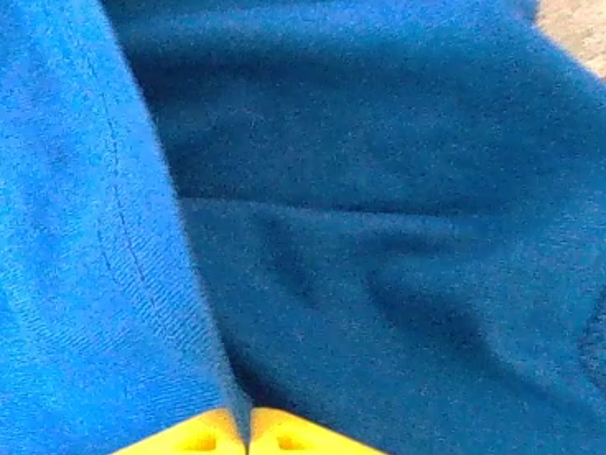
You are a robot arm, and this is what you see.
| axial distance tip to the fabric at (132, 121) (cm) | 3 |
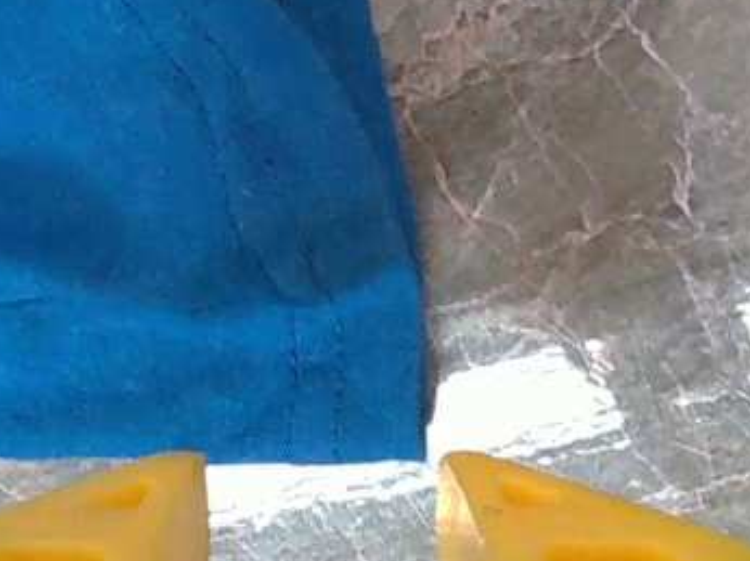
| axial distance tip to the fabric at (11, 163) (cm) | 4 |
